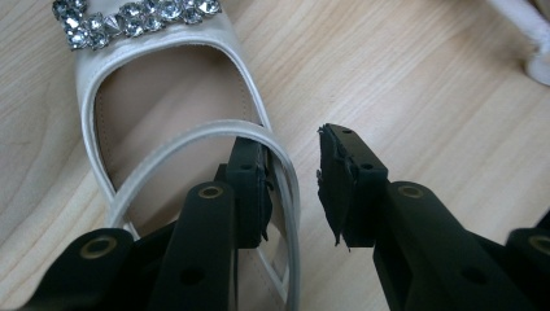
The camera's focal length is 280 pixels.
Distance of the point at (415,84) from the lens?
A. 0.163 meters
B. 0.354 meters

A

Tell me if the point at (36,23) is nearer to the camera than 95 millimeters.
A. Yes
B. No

B

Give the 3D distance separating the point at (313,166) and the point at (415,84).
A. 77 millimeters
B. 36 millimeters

A

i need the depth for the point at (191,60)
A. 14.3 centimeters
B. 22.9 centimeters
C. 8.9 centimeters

A

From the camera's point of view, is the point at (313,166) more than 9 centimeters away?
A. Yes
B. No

A

